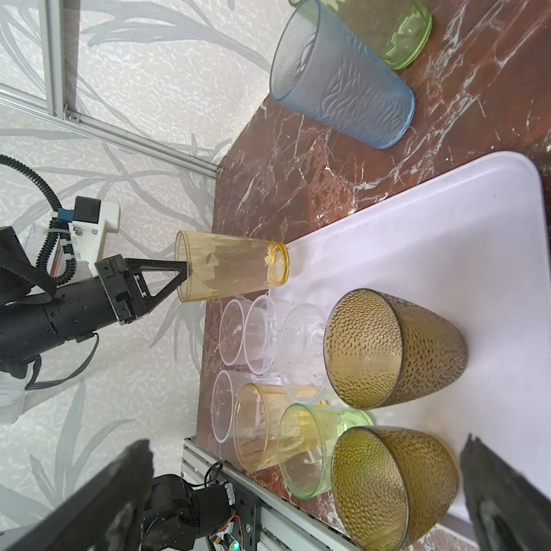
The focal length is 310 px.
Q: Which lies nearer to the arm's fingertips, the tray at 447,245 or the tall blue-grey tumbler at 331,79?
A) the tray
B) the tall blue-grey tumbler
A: A
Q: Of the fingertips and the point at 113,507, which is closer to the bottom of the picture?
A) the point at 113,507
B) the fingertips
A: A
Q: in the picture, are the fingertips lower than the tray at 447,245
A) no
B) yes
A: B
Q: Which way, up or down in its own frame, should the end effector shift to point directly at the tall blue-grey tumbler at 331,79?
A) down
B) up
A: B
